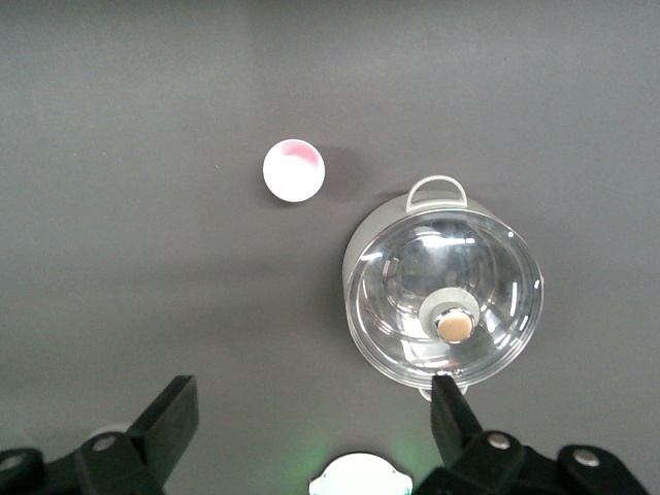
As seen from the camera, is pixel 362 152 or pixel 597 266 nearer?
pixel 362 152

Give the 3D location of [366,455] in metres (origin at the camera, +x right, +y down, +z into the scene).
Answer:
(0.060, 0.367, 0.705)

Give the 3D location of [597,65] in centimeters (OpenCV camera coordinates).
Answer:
(35.3, -24.5, 52.7)

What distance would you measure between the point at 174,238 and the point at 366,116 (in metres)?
0.338

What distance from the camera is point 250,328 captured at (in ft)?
2.127

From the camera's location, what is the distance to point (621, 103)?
1.769 ft

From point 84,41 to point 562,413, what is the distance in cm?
93.4

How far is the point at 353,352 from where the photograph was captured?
65.7cm

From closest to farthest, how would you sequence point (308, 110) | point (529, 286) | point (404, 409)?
point (529, 286)
point (308, 110)
point (404, 409)

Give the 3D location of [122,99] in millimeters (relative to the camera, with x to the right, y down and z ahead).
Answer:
(-293, -208, 551)

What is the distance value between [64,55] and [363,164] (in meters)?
0.433

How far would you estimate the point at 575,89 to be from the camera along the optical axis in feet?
1.756

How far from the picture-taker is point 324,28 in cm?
52.1

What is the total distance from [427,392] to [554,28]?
1.761ft

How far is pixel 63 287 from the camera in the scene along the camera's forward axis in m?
0.633

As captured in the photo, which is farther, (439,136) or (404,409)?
(404,409)

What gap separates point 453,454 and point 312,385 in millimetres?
587

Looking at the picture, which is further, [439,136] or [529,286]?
[439,136]

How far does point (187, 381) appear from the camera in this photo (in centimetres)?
14.6

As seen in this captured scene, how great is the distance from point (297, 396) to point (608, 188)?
0.584 m

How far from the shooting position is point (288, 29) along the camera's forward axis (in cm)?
52.3

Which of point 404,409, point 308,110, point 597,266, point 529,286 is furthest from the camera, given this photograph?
point 404,409

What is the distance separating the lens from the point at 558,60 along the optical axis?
52.6 centimetres
